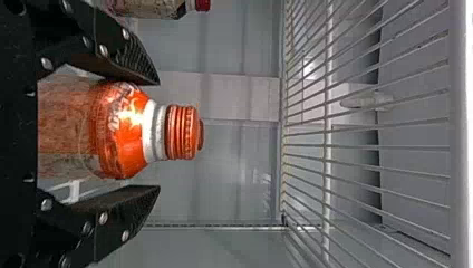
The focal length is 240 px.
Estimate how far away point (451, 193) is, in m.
0.129
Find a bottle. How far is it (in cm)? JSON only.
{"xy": [108, 132], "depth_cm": 13.4}
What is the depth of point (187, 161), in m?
0.441
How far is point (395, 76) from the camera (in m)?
0.434
